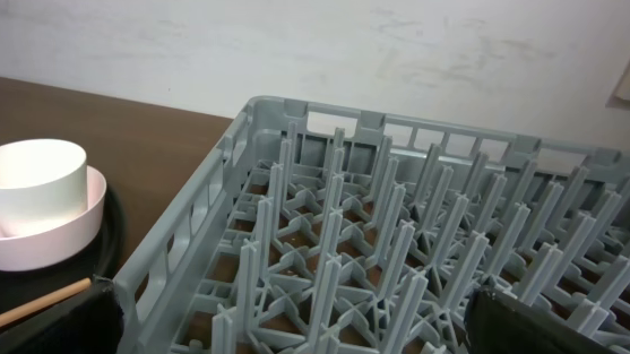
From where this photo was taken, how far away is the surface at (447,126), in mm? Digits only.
458
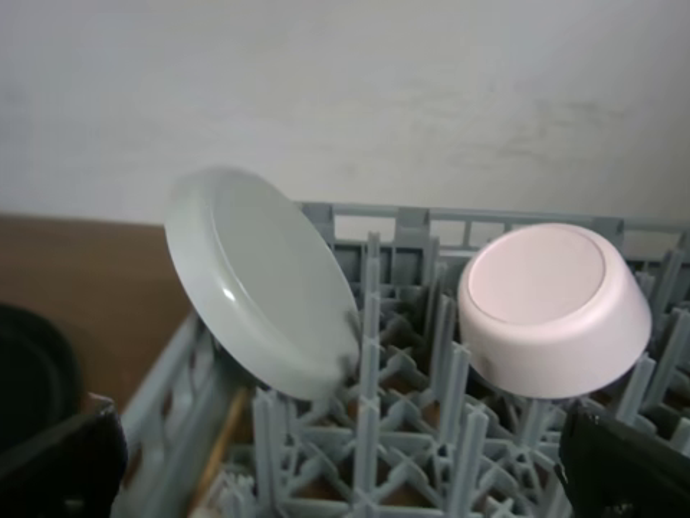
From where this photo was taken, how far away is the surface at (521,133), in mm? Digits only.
556
